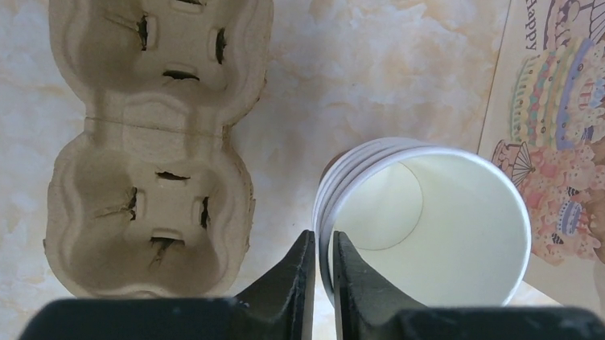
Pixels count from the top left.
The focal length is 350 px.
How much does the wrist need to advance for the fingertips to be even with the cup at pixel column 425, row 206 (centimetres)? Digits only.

5.5

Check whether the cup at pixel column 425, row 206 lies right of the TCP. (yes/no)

Yes

